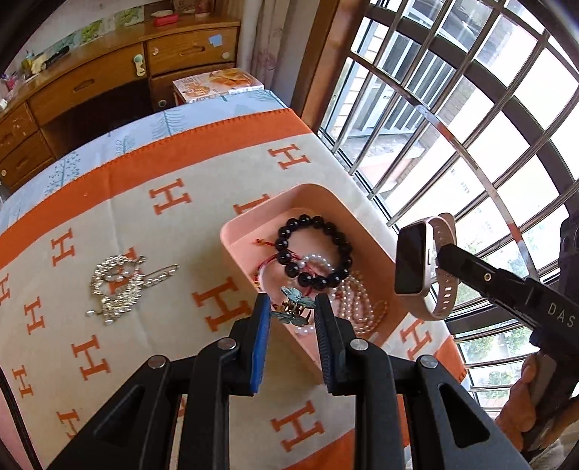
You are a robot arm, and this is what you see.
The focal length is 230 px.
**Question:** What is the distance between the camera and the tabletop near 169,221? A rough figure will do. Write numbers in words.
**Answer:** Two hundred forty-three millimetres

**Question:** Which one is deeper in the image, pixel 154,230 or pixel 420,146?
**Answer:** Pixel 420,146

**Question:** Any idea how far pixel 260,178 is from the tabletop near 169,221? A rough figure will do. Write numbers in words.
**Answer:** One hundred twenty-six millimetres

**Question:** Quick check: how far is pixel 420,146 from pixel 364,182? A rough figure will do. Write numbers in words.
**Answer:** Two hundred eighty-three millimetres

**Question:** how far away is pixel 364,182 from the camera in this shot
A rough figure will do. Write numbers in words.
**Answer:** Eight hundred seventeen millimetres

